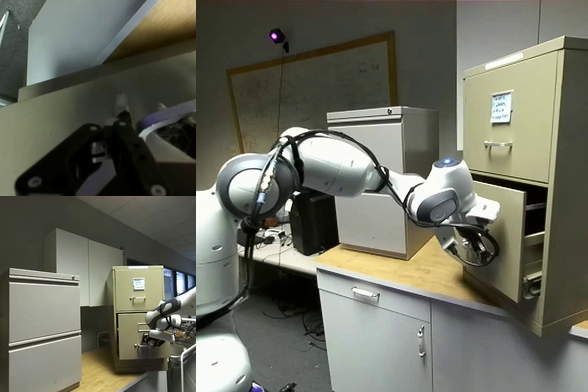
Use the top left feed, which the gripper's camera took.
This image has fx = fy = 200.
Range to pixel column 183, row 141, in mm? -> approximately 112 mm
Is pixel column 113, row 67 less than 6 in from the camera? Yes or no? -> no
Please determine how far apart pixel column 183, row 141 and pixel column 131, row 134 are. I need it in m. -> approximately 0.029 m
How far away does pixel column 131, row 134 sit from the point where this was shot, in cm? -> approximately 11.2 cm
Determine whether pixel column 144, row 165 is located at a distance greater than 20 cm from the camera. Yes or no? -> no
